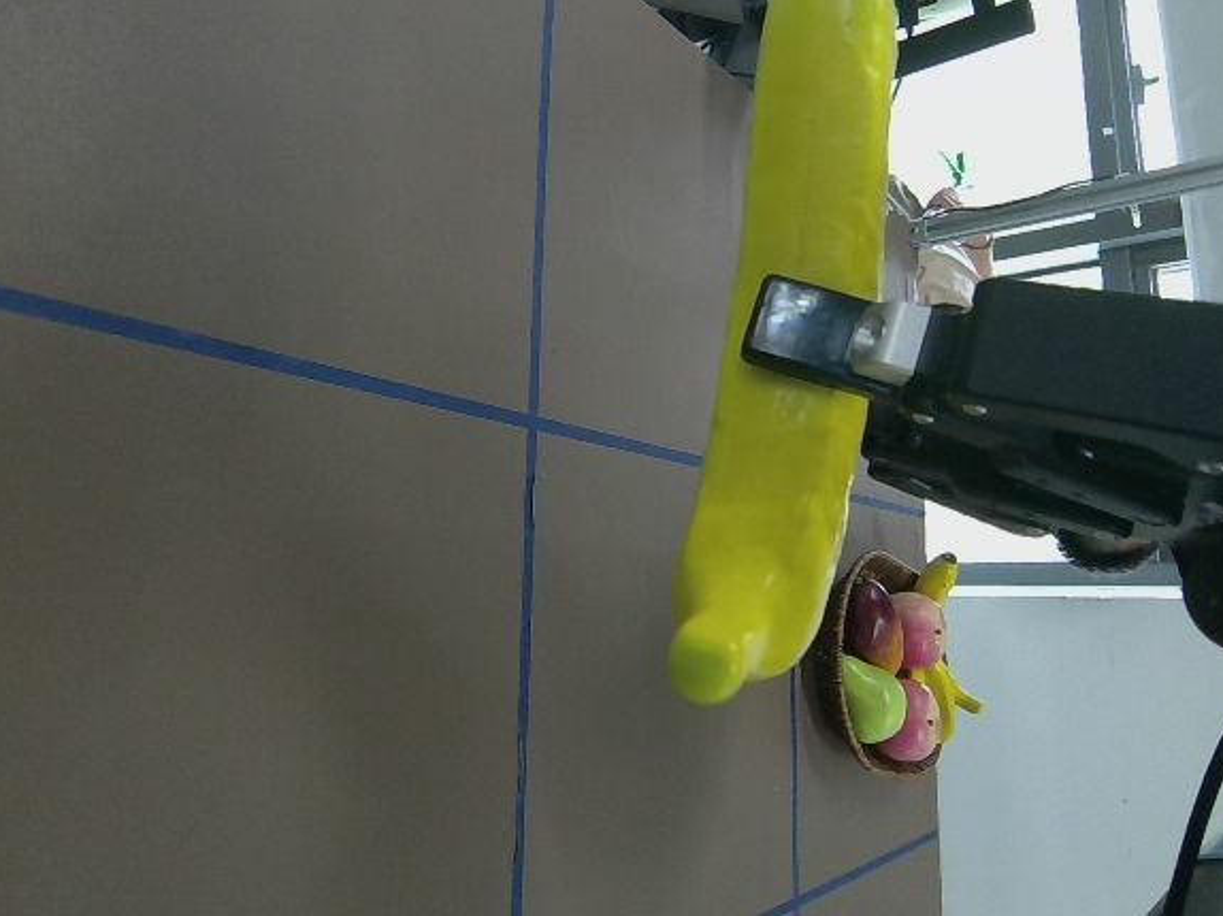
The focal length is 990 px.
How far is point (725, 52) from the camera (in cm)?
112.6
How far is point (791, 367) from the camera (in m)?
0.231
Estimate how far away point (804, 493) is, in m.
0.231
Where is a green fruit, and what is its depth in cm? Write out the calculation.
Location: (874, 697)
Edges: (872, 665), (879, 739)
Size in pixels = √((879 − 872)² + (739 − 665)²) = 74 px
True size ≈ 7.1 cm
Distance from the camera = focal length × true size / size in pixels = 990 × 7.1 / 74 = 95.0 cm
